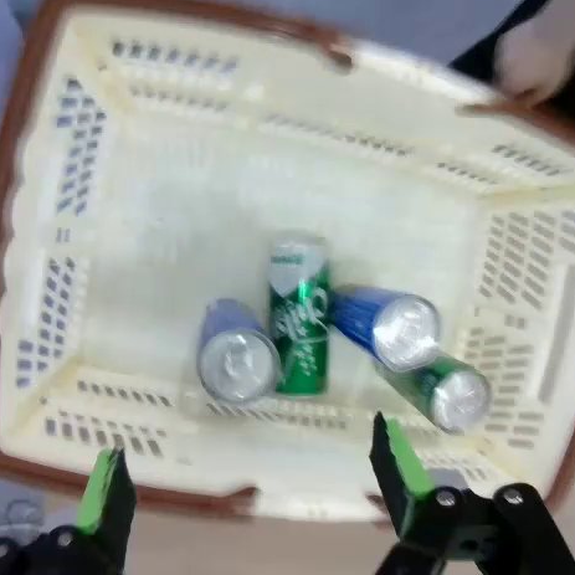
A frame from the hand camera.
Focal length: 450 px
the green can near (301, 265) longest dimension ... 0.14 m
